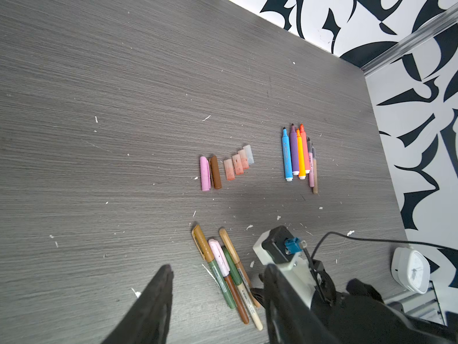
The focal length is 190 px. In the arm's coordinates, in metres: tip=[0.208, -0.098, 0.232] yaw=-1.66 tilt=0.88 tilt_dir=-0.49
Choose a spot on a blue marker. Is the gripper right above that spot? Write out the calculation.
Blue marker: pixel (288, 165)
Where the gripper would land: (150, 249)
Gap right in the image ≈ 0.280 m
Gap up in the image ≈ 0.156 m
Image right, in the arm's axes = (cos(yaw), sin(yaw)) = (cos(-1.66), sin(-1.66)) = (-0.089, -0.996)
Image up, in the arm's axes = (-sin(yaw), cos(yaw)) = (0.996, -0.089)
Move = gap right · image right + gap up · image up = 0.280 · (-0.089, -0.996) + 0.156 · (0.996, -0.089) = (0.130, -0.293) m
New position = tip + move = (0.208, -0.098) + (0.130, -0.293) = (0.338, -0.391) m
Length of the move = √(0.130² + (-0.293)²) = 0.321 m
Lined up (within 0.02 m)? 0.321 ≥ 0.02, so no
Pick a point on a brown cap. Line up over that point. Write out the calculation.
Brown cap: pixel (214, 169)
Where the gripper would land: (150, 249)
Gap right in the image ≈ 0.099 m
Gap up in the image ≈ 0.125 m
Image right, in the arm's axes = (cos(yaw), sin(yaw)) = (cos(-1.66), sin(-1.66)) = (-0.089, -0.996)
Image up, in the arm's axes = (-sin(yaw), cos(yaw)) = (0.996, -0.089)
Move = gap right · image right + gap up · image up = 0.099 · (-0.089, -0.996) + 0.125 · (0.996, -0.089) = (0.116, -0.110) m
New position = tip + move = (0.208, -0.098) + (0.116, -0.110) = (0.324, -0.208) m
Length of the move = √(0.116² + (-0.110)²) = 0.160 m
Lined up to begin with (within 0.02 m)? 0.160 ≥ 0.02, so no
